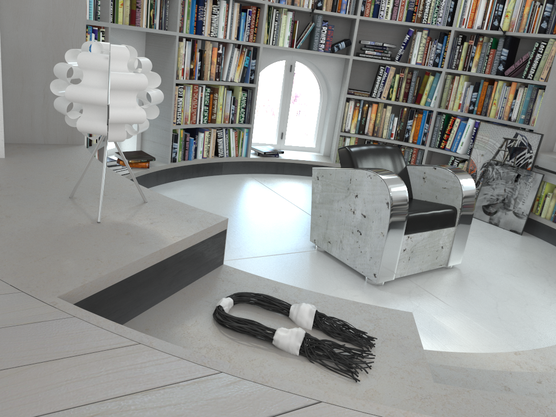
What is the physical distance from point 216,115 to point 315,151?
147cm

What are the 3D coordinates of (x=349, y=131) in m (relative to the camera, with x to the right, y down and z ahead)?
(0.75, -0.66, 5.04)

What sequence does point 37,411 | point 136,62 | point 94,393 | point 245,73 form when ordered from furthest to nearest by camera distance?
point 245,73, point 136,62, point 94,393, point 37,411

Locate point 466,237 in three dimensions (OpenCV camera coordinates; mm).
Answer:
(1253, 290, 3205)

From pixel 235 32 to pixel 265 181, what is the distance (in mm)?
1423

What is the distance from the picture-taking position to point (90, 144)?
311 centimetres

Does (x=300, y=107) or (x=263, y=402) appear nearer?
(x=263, y=402)

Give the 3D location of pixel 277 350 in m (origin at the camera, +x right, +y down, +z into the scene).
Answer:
(0.00, 0.41, 1.26)

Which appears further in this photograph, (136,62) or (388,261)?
(388,261)

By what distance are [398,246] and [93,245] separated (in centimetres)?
193

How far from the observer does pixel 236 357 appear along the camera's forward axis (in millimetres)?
1207

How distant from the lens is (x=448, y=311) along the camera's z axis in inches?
105

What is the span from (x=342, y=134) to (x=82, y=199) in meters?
3.71

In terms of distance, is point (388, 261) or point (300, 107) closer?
point (388, 261)

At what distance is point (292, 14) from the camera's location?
466cm

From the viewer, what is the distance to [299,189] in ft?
15.2

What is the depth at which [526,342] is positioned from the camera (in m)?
2.46

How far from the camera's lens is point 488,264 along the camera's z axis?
11.2ft

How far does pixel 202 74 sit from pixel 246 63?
503 millimetres

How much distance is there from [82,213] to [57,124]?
959 mm

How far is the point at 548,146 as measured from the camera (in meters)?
4.30

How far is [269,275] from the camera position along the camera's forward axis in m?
2.81

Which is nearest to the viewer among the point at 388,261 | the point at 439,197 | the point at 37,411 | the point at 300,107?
the point at 37,411
